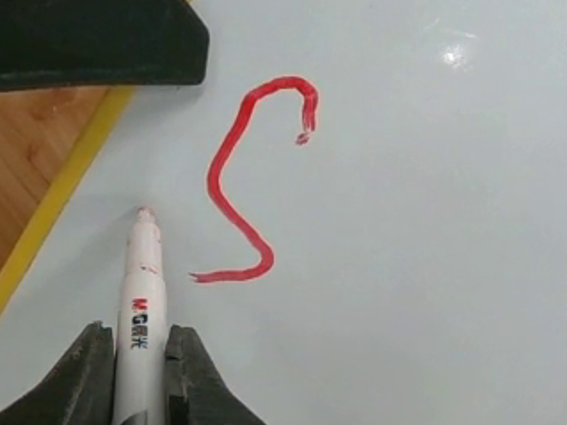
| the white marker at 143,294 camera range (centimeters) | 15.0 |
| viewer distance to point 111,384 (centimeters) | 12.6 |
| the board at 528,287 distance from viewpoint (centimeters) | 20.3 |
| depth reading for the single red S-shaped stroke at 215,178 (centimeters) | 18.7 |
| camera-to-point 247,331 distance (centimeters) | 20.7 |
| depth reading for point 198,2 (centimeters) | 16.8 |
